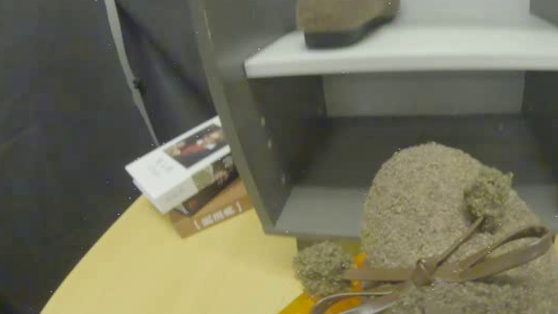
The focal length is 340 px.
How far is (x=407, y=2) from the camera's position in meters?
0.428

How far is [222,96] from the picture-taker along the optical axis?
0.993 ft

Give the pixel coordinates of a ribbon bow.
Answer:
(456,246)

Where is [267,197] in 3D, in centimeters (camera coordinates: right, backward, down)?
(-1.4, -38.6, 5.3)

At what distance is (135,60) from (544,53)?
1007 millimetres

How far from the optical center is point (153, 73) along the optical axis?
0.925 m

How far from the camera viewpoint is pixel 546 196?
302 millimetres

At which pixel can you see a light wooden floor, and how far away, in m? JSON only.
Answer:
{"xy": [166, 288], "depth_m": 0.494}

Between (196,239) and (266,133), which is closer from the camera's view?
(266,133)

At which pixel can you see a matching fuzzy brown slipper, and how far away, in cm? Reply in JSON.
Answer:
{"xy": [343, 8], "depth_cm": 26.8}

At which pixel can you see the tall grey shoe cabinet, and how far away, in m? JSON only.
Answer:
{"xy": [230, 3], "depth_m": 0.285}

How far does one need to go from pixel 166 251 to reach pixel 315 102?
40.6 centimetres

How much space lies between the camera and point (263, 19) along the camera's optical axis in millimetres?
346

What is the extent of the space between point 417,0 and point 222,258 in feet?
1.835

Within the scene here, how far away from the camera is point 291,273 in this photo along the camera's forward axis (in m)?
0.484

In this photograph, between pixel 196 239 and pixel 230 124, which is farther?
pixel 196 239

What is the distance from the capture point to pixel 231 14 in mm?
290

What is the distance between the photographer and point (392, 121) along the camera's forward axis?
1.805ft

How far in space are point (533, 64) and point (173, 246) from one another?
62.1 cm

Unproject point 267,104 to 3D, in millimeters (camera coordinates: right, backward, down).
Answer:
(-14, -380, -66)

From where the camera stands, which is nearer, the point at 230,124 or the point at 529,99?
the point at 230,124
